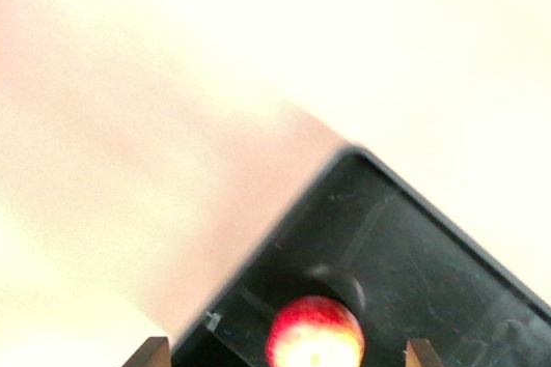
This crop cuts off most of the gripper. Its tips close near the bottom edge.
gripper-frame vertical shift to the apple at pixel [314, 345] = 49 millimetres down
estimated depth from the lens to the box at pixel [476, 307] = 334 millimetres
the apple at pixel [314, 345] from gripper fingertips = 135 millimetres
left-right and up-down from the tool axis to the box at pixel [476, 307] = 146 millimetres right, then 35 millimetres down
